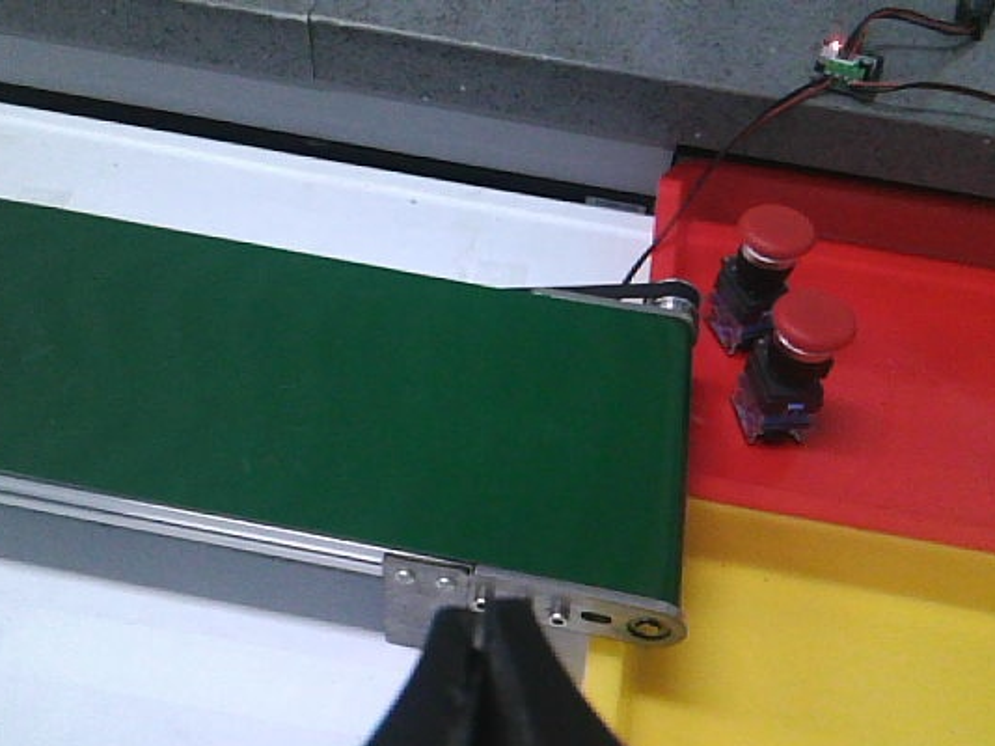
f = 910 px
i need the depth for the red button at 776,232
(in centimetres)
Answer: I'd say 45.7 centimetres.
